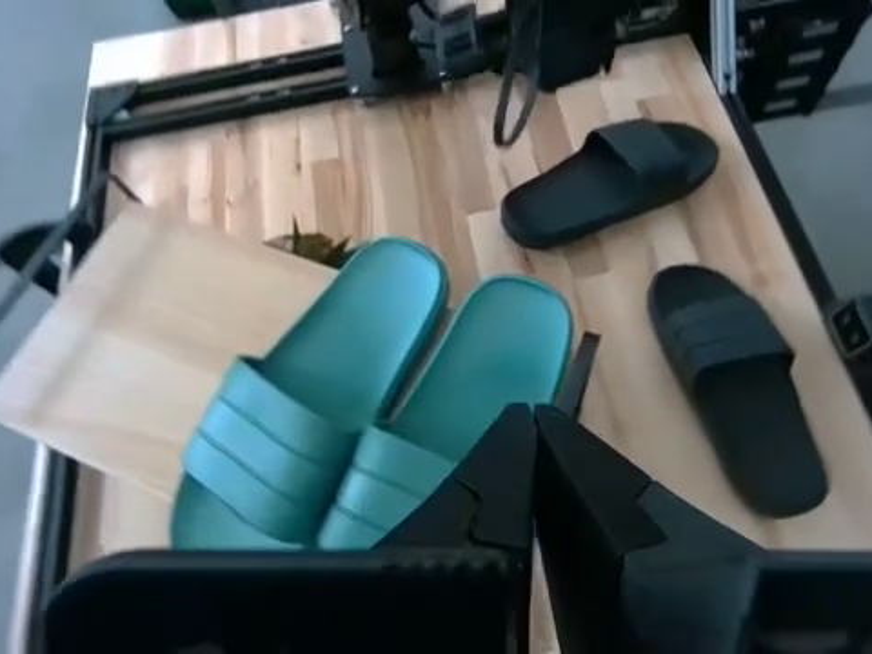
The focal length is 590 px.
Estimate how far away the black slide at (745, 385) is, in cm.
50.8
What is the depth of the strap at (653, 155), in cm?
59.7
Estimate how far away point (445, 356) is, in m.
0.379
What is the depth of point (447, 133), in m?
0.686
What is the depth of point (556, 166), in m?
0.630
